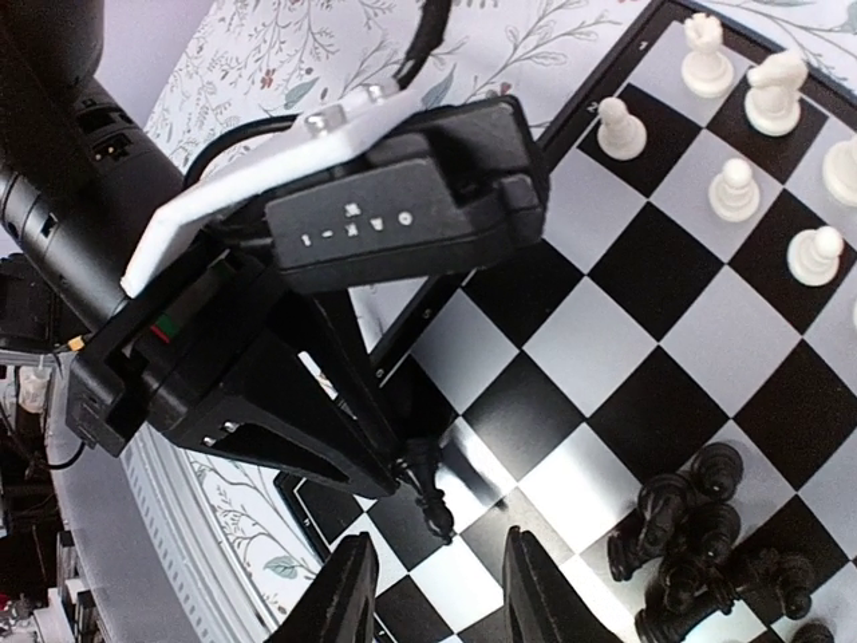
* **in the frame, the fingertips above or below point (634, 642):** above
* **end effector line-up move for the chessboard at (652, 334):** right 6.5 centimeters; up 3.0 centimeters
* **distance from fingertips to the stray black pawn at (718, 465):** 7.7 centimeters
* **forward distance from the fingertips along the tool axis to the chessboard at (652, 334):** 4.8 centimeters
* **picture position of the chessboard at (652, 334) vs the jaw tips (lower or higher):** higher
